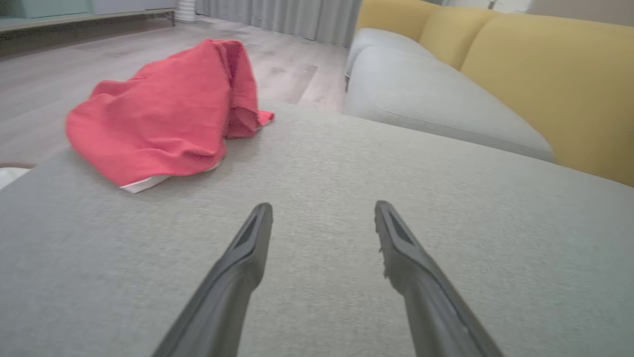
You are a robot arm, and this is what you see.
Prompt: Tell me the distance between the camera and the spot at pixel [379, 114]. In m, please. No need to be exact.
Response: approx. 0.70 metres

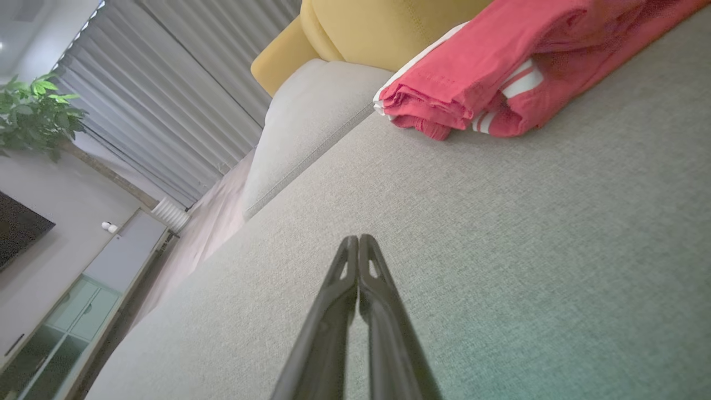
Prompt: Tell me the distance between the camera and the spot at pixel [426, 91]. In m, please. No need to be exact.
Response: approx. 0.20 metres

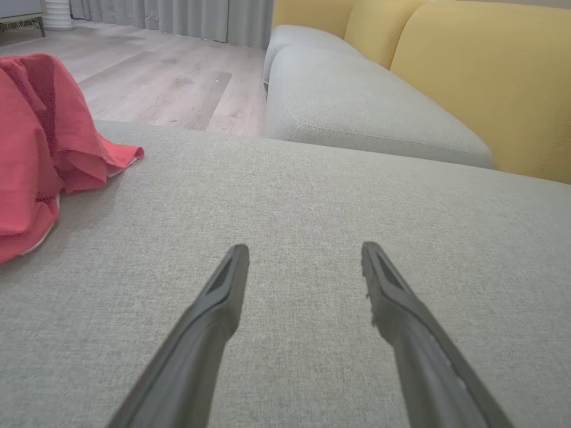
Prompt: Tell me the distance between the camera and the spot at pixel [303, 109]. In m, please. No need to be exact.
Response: approx. 0.68 metres

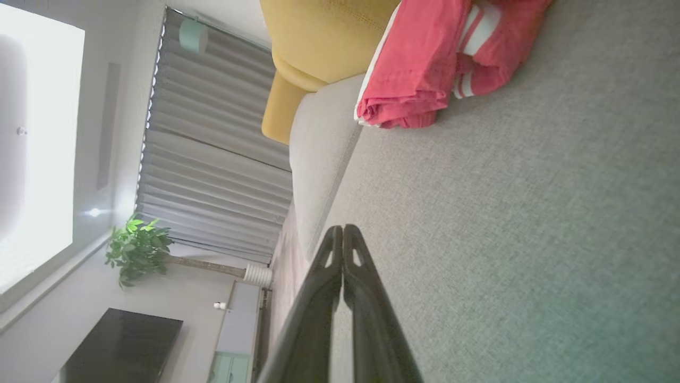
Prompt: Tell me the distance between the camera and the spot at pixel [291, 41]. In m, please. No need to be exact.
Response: approx. 0.85 metres

